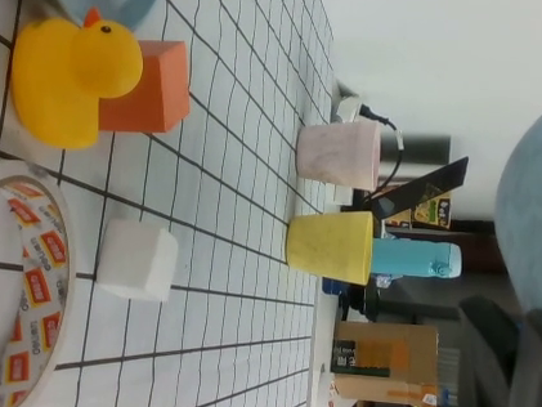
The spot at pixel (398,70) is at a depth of 4.0 ft.
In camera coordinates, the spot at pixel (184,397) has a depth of 1.7 ft.
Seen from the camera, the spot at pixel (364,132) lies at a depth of 2.7 ft.
